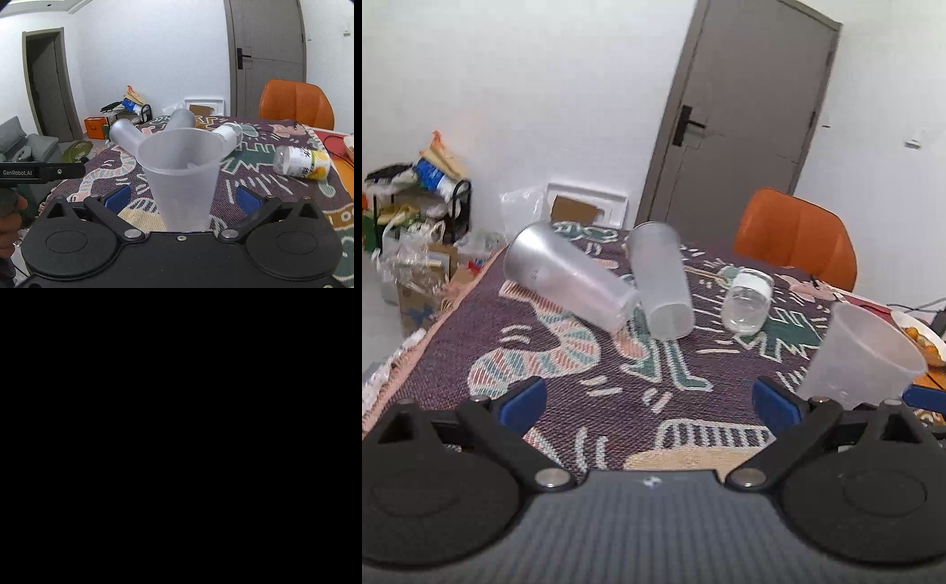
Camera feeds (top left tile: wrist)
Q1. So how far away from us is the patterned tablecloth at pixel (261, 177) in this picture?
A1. 1.0 ft or so.

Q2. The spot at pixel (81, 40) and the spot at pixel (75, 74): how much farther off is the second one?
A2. 1.0 ft.

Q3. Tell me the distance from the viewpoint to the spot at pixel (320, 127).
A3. Estimated at 2.1 ft.

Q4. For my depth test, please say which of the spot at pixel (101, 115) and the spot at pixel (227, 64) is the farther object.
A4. The spot at pixel (101, 115), by depth.

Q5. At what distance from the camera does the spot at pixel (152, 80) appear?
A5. I'd say 6.2 ft.

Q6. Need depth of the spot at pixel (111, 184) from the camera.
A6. 1.1 ft or so.

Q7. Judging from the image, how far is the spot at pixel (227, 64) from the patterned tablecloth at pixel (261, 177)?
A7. Approximately 5.2 ft.

